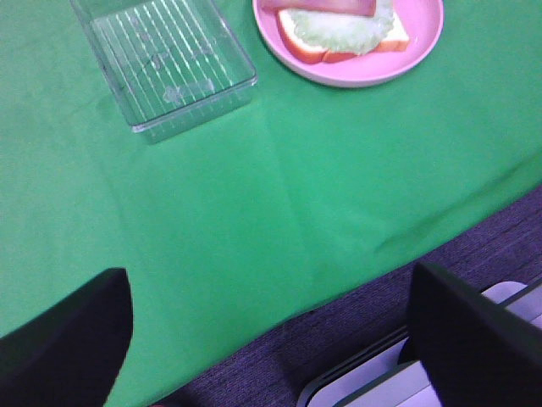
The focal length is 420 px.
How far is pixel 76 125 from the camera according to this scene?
43.3 centimetres

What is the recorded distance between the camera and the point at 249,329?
373 millimetres

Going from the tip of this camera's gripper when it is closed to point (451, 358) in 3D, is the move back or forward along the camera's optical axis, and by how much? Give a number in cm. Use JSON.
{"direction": "back", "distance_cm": 2.3}

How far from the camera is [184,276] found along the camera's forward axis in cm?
38.6

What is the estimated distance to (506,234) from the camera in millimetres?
1085

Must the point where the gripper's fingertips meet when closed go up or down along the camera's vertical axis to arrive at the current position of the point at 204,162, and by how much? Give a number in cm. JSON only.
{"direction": "up", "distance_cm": 5.5}

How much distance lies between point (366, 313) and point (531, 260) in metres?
0.471

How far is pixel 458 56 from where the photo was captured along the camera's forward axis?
0.483 m

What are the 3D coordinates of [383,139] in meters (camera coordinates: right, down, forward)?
(0.121, -0.048, 0.443)

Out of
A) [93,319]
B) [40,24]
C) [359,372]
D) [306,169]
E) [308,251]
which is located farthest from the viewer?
[359,372]

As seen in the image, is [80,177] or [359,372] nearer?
[80,177]

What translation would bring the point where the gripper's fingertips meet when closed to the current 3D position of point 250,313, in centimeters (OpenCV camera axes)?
(-1.7, 8.4, 25.7)

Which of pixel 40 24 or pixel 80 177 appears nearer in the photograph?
pixel 80 177

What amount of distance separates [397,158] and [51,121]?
0.360 m

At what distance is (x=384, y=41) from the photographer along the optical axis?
0.458 m

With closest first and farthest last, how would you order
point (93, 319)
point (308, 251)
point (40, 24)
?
point (93, 319)
point (308, 251)
point (40, 24)

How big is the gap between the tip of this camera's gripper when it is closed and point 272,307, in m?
0.271

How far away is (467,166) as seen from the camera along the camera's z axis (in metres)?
0.436

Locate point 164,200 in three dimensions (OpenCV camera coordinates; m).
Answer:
(-0.102, 0.015, 0.410)

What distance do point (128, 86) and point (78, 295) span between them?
38.5 centimetres

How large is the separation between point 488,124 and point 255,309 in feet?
1.034

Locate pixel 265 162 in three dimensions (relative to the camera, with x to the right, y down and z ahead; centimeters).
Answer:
(-0.4, -2.3, 42.8)

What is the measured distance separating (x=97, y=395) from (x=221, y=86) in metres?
0.389

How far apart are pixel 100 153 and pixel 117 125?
1.39 inches

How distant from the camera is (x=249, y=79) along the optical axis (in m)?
0.403

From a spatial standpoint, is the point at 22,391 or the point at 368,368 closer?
the point at 22,391

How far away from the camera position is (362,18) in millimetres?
461
